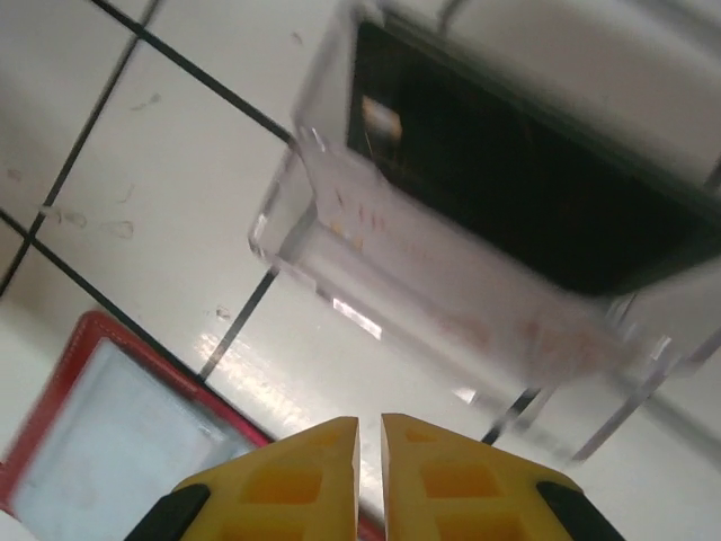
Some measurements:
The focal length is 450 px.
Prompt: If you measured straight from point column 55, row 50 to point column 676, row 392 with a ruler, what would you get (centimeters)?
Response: 26.6cm or so.

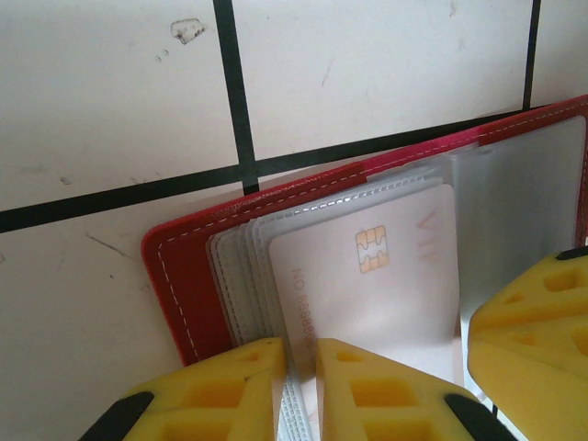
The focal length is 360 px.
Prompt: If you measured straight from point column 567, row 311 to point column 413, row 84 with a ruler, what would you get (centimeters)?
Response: 7.2cm or so.

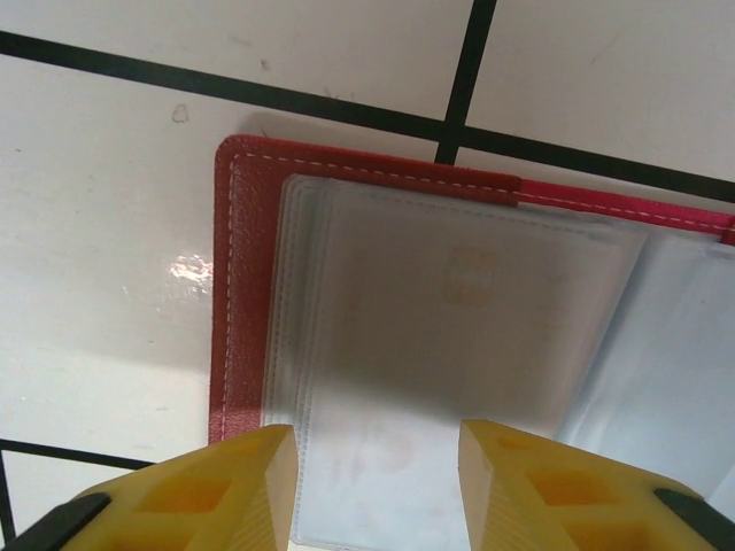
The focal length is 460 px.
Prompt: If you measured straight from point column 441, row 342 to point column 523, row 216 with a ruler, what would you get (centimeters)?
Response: 3.0cm or so.

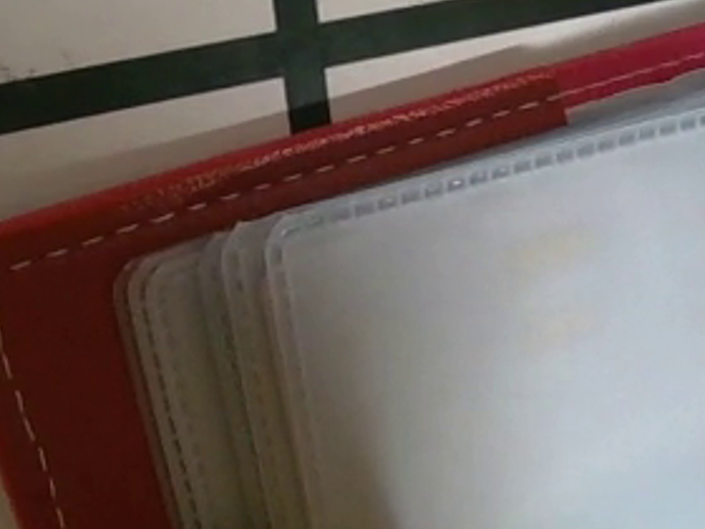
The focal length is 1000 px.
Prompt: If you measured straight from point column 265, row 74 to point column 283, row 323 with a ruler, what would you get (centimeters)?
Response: 2.1cm or so.

